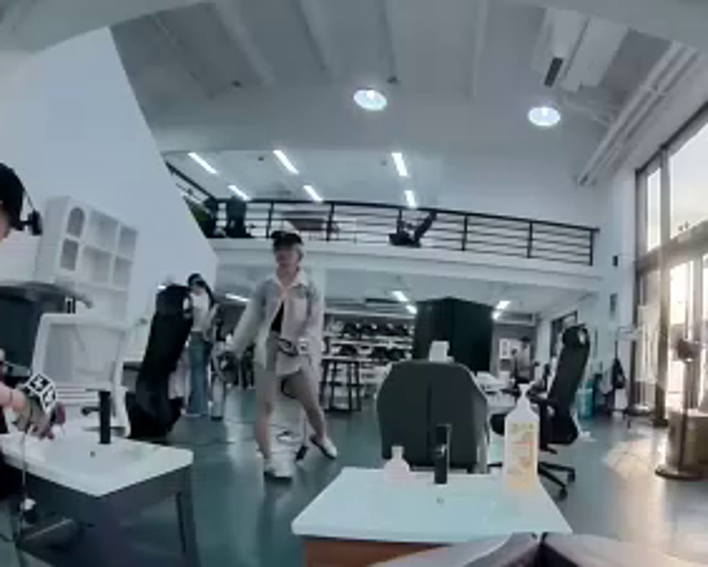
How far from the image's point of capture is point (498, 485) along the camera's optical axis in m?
0.974

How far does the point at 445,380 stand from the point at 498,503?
60.2 cm

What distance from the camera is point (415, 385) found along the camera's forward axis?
144.8cm

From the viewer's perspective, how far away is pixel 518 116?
5970 millimetres

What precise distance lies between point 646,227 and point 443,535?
6.059 m

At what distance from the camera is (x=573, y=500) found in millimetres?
1779

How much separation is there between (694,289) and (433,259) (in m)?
4.244

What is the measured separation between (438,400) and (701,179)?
4.802m

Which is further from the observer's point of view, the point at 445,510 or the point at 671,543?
the point at 671,543

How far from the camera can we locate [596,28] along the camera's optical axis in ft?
12.210

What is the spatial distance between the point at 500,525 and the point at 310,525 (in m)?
0.431

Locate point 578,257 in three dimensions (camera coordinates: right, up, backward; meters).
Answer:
(3.693, 0.560, -5.685)

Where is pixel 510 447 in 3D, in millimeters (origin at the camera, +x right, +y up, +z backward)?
(419, -474, -957)

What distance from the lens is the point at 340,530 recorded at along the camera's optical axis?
2.520ft

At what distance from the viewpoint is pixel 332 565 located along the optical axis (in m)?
0.776

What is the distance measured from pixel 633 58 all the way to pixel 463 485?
19.520ft

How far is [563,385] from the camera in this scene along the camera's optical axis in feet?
7.083

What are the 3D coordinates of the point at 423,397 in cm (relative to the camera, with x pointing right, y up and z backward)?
(24.7, -44.1, -143.6)

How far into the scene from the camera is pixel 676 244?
3.738 meters
